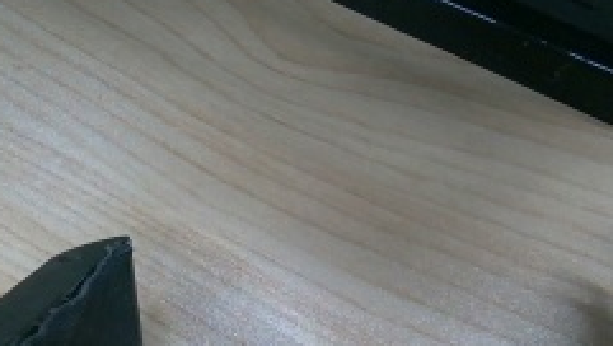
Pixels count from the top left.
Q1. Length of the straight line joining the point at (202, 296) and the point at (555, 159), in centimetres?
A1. They're about 7.8 centimetres apart.

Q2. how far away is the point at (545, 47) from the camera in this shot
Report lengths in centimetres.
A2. 11.6 centimetres or so.

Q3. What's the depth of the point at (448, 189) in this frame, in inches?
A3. Looks like 4.4 inches.

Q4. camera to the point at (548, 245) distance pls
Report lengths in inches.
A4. It's 4.1 inches away.

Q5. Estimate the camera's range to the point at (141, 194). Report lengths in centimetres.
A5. Somewhere near 11.6 centimetres.

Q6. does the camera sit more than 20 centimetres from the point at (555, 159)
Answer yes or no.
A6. No.

